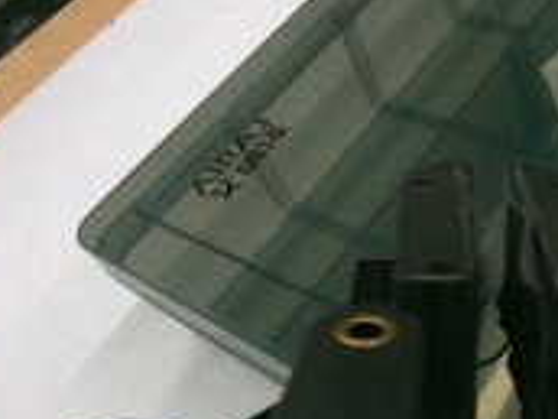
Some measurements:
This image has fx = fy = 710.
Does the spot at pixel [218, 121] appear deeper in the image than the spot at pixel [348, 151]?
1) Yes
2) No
2) No
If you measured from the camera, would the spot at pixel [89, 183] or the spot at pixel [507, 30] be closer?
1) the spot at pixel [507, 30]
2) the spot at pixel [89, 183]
1) the spot at pixel [507, 30]
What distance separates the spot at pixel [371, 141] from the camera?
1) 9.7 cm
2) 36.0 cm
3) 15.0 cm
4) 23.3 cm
4) 23.3 cm
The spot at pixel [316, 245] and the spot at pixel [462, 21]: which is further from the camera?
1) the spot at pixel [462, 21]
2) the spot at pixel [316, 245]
1) the spot at pixel [462, 21]
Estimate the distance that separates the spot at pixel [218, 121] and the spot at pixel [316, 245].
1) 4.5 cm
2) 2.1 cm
1) 4.5 cm
